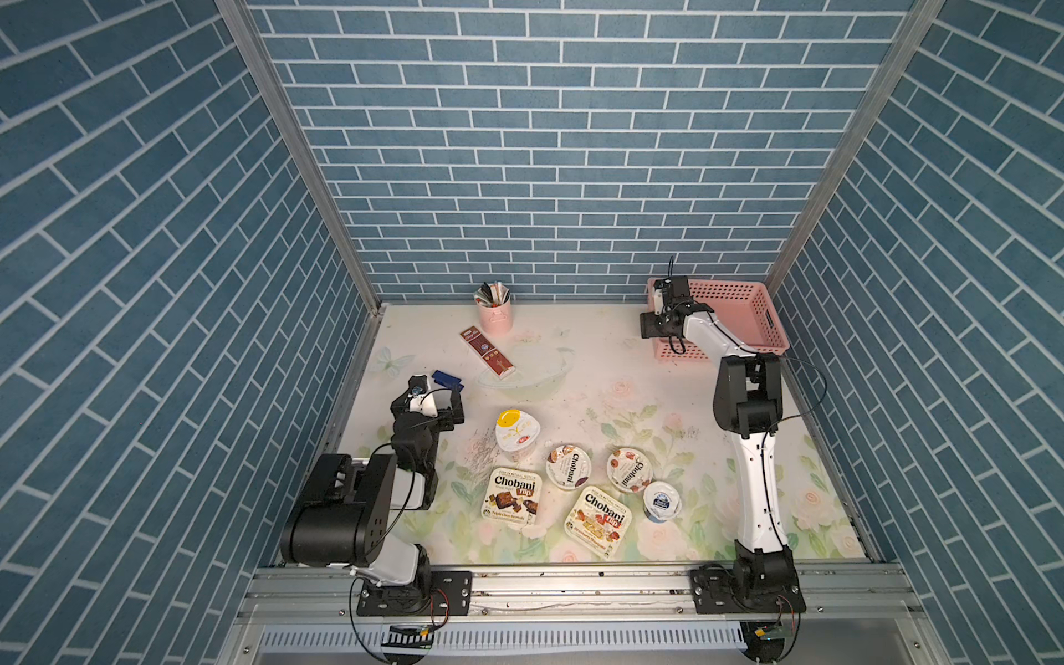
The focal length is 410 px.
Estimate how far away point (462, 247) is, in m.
1.112
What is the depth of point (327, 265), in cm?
103.2
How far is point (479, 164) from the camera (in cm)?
93.9
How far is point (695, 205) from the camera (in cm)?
101.5
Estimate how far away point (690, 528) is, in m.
0.829
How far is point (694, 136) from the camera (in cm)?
89.3
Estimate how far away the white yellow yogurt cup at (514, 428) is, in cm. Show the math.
True span ≈ 8.5 cm
Endpoints: (499, 443), (528, 414)
Span in pixels = √((528 − 499)² + (443 − 414)²) = 41 px
Distance = focal length × true span ÷ span in pixels = 410 × 8.5 ÷ 41 = 85.0 cm
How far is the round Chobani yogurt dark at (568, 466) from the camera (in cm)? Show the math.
True span ≈ 9.1 cm
Endpoints: (568, 443), (568, 488)
Span in pixels = 488 − 443 = 45 px
Distance = focal length × true span ÷ span in pixels = 410 × 9.1 ÷ 45 = 82.9 cm
